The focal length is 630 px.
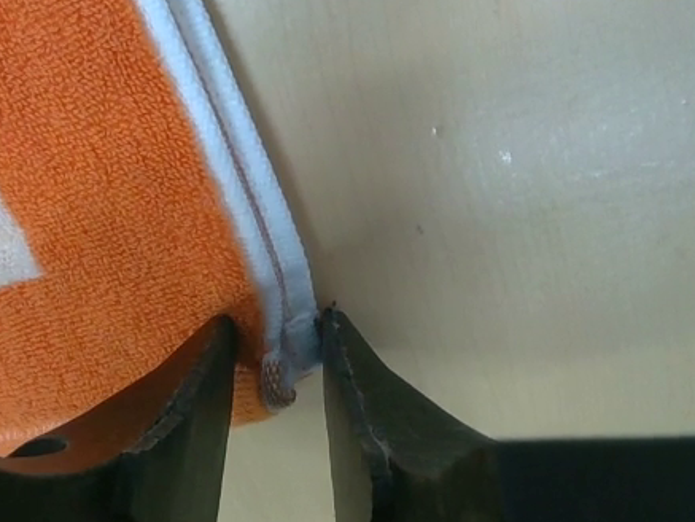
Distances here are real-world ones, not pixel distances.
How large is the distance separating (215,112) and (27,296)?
0.217 ft

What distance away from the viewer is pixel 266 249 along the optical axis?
138 mm

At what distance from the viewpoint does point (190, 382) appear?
0.324ft

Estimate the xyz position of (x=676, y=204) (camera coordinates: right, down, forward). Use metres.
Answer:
(0.066, -0.011, 0.131)

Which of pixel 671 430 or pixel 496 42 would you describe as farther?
pixel 671 430

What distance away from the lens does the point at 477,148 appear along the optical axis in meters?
0.128

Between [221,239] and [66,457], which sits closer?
[66,457]

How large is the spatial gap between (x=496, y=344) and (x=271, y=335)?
52 mm

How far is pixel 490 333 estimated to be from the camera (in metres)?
0.145

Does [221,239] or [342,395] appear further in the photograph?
[221,239]

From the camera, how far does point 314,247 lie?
140 mm

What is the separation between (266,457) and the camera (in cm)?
16.5

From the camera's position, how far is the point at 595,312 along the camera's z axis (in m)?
0.142

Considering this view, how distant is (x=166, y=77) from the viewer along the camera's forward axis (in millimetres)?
122

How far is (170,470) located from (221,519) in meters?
0.112

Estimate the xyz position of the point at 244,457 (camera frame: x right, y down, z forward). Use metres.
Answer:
(-0.027, 0.052, 0.166)

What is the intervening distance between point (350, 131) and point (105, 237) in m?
0.060

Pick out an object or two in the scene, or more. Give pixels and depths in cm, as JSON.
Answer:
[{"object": "towel", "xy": [29, 101], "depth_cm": 12.5}]
